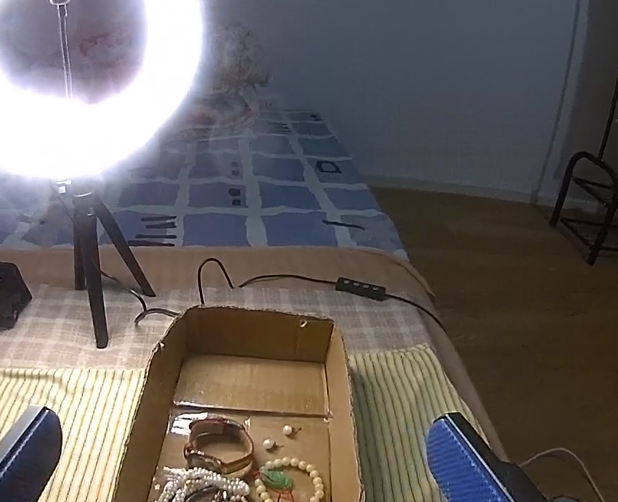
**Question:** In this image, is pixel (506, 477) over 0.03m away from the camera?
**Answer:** yes

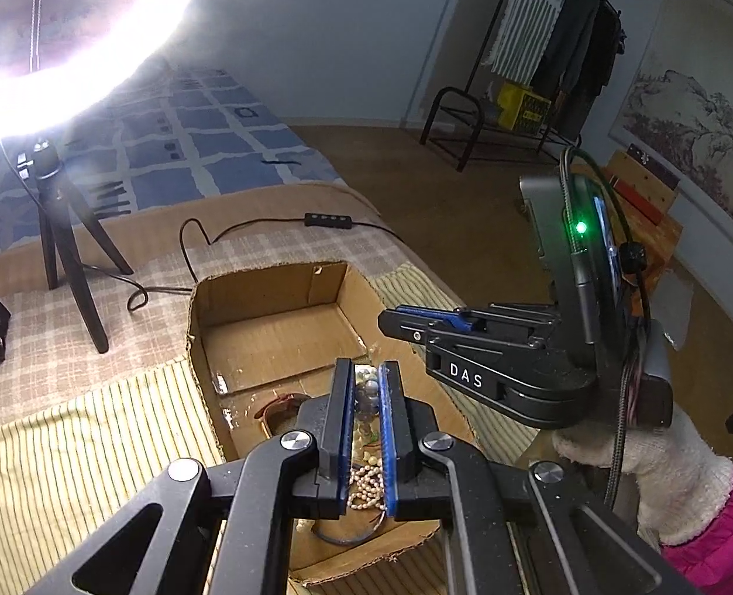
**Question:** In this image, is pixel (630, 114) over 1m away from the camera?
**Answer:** yes

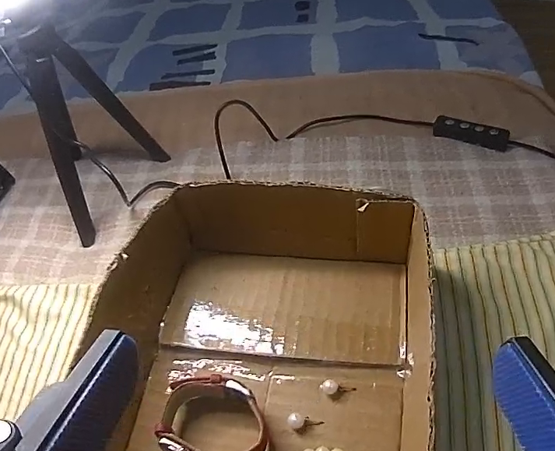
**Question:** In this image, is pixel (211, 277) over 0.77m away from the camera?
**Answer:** no

